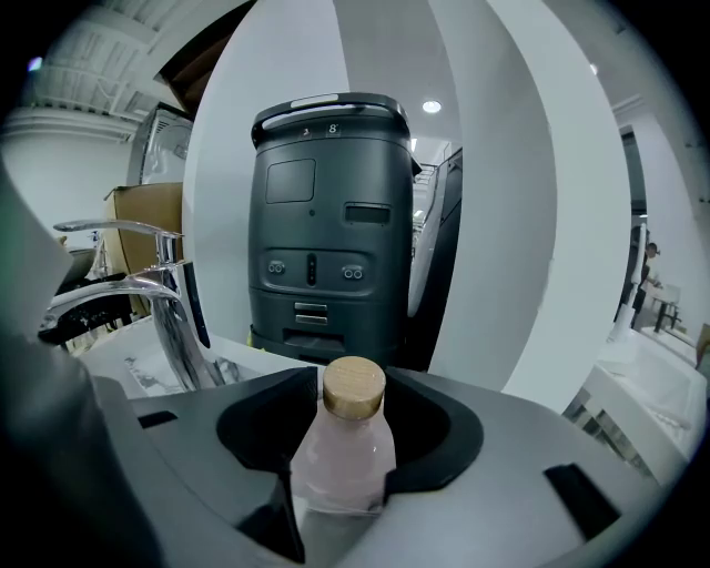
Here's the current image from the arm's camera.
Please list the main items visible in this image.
The visible items include a bottle, black gripper jaws, a tall dark machine, a chrome faucet, a cardboard box and a white basin.

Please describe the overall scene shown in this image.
A wide-angle camera looks out over a gripper holding a pale bottle in a white-walled indoor space. A tall dark machine stands directly ahead, with a chrome faucet and a cardboard box to the left. A person is visible in the distance on the right, beyond a white partition.

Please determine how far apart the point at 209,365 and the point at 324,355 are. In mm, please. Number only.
401

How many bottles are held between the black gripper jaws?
There is one bottle held between the gripper jaws.

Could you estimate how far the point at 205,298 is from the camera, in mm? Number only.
510

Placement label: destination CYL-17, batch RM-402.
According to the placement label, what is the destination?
The destination is CYL-17.

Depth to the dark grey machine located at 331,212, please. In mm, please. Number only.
425

